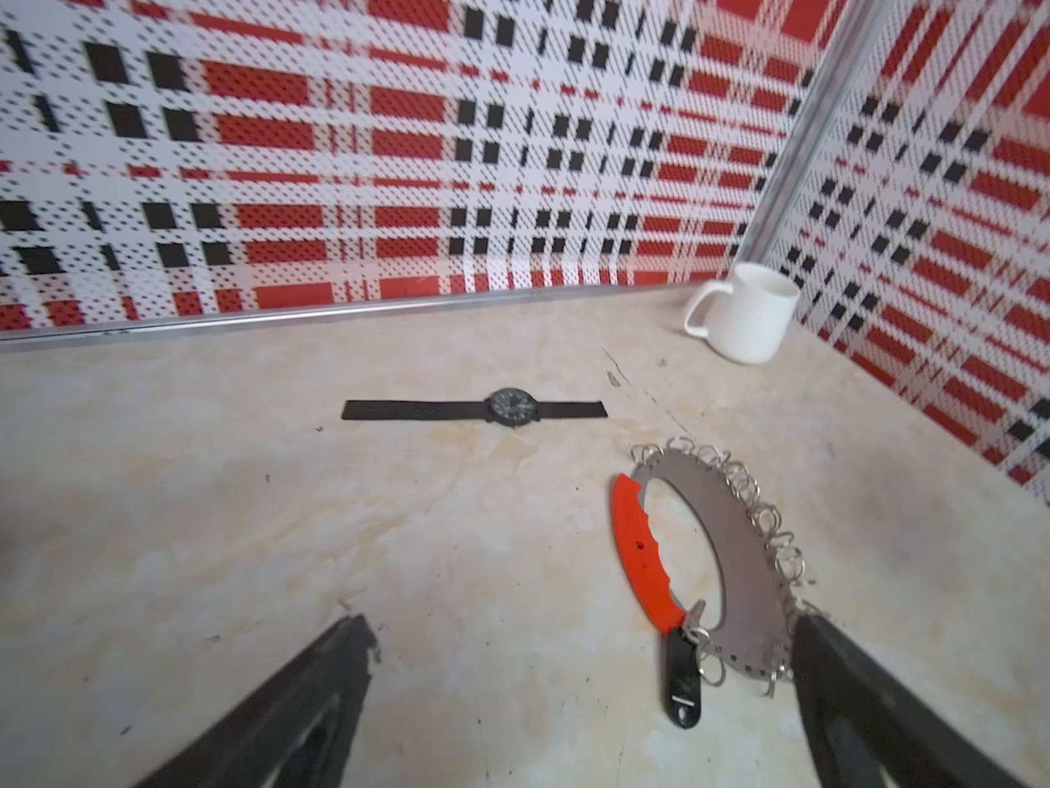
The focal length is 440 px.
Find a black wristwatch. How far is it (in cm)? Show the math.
Position in the image: (512, 406)
Edges: (344, 407), (603, 407)
Size in pixels = 603 - 344 = 259 px
True size ≈ 22.0 cm
Depth = focal length × true size / size in pixels = 440 × 22.0 / 259 = 37.4 cm
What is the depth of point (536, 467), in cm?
35.0
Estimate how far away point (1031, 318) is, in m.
0.51
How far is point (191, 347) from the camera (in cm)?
36.0
